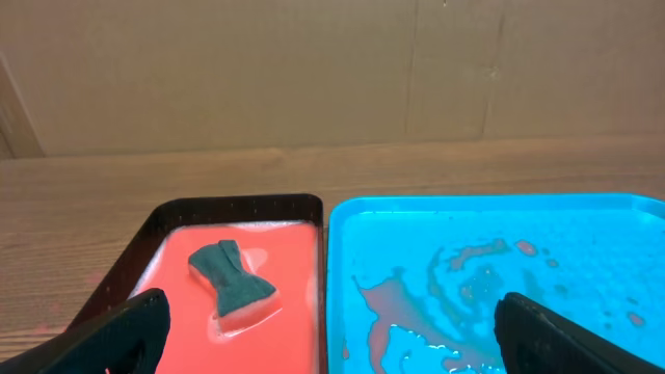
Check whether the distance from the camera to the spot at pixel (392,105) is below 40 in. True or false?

True.

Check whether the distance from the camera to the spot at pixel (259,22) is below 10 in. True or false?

False.

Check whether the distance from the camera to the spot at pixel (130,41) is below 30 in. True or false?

True.

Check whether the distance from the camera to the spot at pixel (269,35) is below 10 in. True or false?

False.

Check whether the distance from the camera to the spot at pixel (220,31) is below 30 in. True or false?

True.

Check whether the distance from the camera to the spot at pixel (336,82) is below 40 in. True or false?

True.

